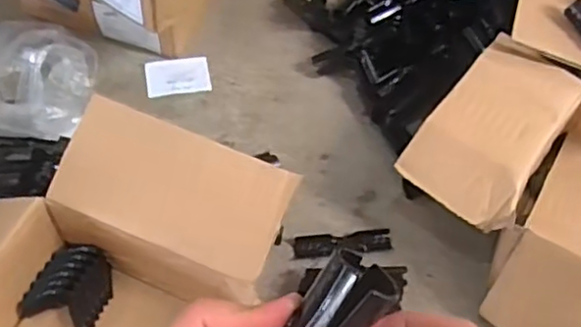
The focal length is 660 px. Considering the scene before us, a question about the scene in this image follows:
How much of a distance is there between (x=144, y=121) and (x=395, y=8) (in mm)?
462

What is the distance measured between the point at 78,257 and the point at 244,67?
16.32 inches

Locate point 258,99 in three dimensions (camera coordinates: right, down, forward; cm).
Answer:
(-5.0, -9.6, 102.9)

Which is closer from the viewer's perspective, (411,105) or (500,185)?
(500,185)

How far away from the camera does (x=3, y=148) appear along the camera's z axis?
91.6 centimetres

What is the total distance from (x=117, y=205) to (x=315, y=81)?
1.357 ft

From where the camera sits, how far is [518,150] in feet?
2.72

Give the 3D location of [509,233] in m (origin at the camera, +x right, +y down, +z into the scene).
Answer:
(0.259, 0.084, 0.784)

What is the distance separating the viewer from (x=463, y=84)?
2.925ft

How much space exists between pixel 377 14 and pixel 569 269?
0.48 m

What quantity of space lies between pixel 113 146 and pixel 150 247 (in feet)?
0.41

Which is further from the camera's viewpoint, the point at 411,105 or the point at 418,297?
the point at 411,105

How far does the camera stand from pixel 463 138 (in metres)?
0.84

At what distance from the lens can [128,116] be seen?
2.485 feet

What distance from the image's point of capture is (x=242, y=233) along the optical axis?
2.425 feet

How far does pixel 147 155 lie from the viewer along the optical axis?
75.7 centimetres

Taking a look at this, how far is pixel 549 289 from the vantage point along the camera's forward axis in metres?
0.76

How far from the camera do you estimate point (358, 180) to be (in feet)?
3.10

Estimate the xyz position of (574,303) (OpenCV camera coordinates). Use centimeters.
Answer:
(32.6, 16.3, 75.5)

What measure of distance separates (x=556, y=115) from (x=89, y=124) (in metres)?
0.58
